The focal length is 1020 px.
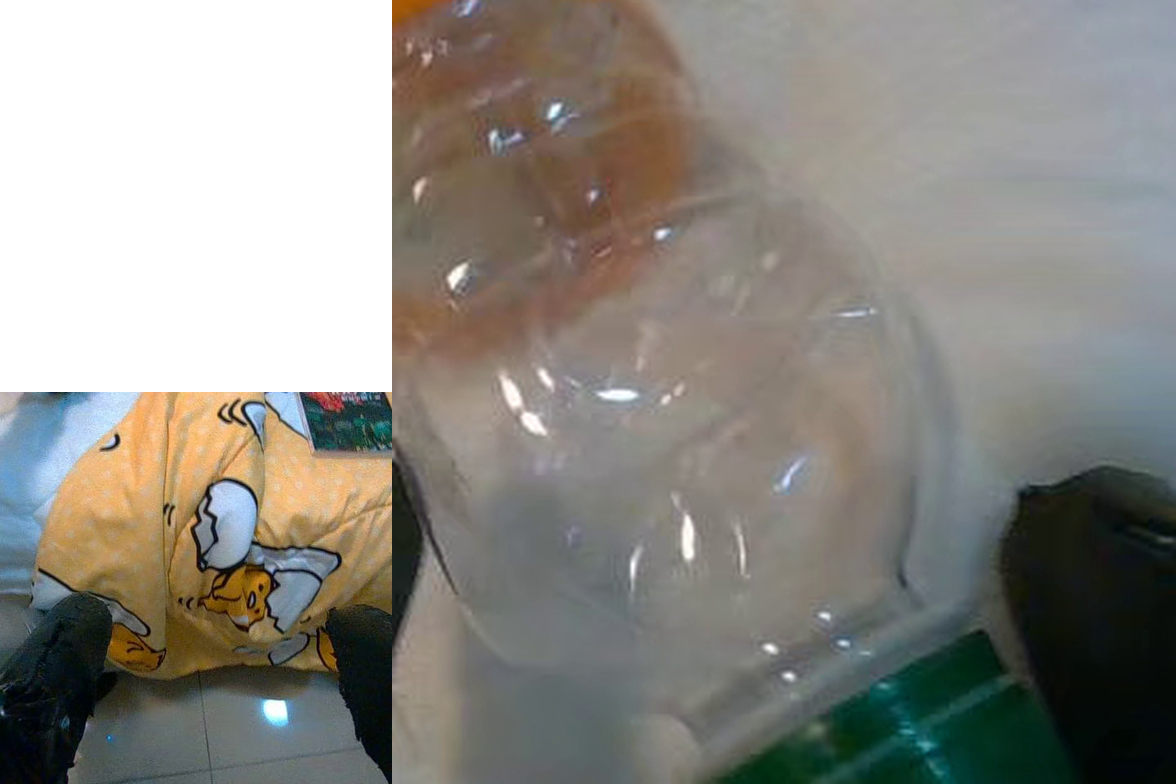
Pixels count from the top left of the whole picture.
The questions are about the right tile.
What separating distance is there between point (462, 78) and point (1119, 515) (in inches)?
3.02

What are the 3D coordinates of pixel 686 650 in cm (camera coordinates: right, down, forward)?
(-0.9, 2.4, 9.2)

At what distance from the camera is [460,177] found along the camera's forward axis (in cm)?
10.3

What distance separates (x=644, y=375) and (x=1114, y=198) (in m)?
0.05

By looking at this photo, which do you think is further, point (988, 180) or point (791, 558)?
point (988, 180)

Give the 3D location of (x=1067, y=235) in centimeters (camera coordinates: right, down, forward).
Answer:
(2.9, -1.6, 11.2)

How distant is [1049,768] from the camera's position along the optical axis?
84 millimetres

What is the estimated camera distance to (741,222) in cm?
10.3

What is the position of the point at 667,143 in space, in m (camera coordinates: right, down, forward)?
(-0.012, -0.025, 0.104)

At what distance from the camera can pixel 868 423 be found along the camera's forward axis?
9.7 cm

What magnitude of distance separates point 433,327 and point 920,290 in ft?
0.17

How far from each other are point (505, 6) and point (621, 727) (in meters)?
0.08

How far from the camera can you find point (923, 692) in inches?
3.30

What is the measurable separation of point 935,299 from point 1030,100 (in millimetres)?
24

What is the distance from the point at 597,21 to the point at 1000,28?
4.5 cm

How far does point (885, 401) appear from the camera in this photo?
9.9 centimetres

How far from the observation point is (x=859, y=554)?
0.304 feet

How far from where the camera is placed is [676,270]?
100mm

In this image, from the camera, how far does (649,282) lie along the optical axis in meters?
0.10
